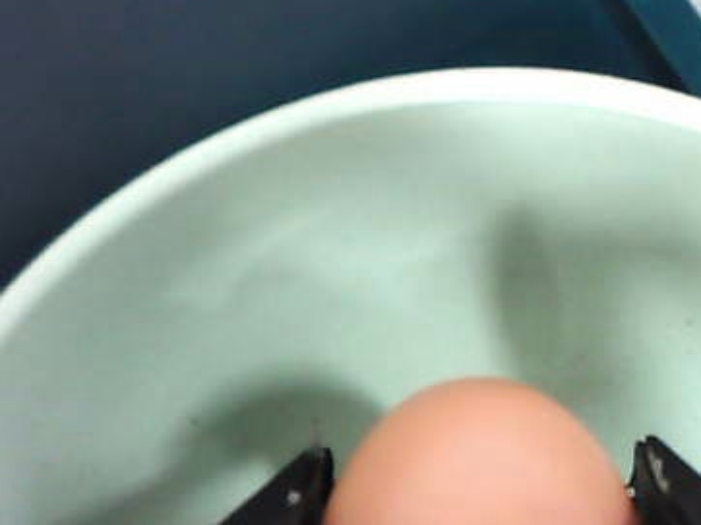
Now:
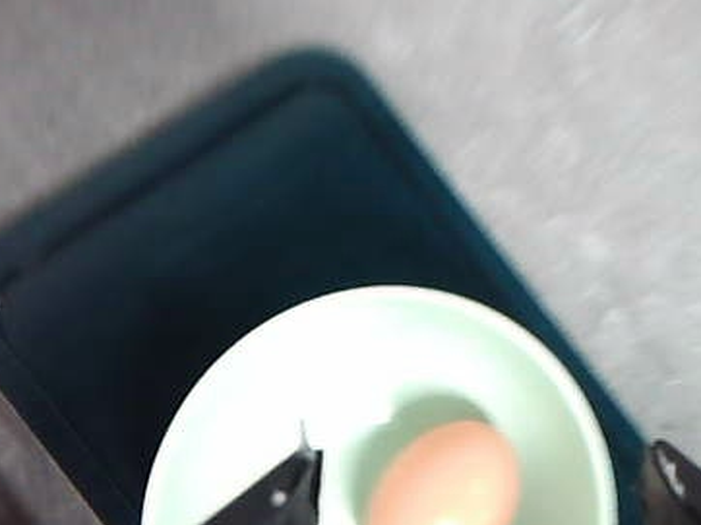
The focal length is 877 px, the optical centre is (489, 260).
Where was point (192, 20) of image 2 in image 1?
out of view
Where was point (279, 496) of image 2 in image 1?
on the gripper
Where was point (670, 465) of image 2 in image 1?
on the gripper
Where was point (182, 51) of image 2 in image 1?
out of view
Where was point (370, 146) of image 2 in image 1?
out of view
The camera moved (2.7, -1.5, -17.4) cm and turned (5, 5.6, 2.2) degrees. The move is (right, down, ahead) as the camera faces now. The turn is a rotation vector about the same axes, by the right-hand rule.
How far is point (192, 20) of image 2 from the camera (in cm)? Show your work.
Same point in image 1: out of view, so can't triangulate
Depth by eye ~ 33.0 cm
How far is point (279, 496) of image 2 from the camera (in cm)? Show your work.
Same point in image 1: it moves with the camera, so can't triangulate
Depth by eye ~ 10.9 cm
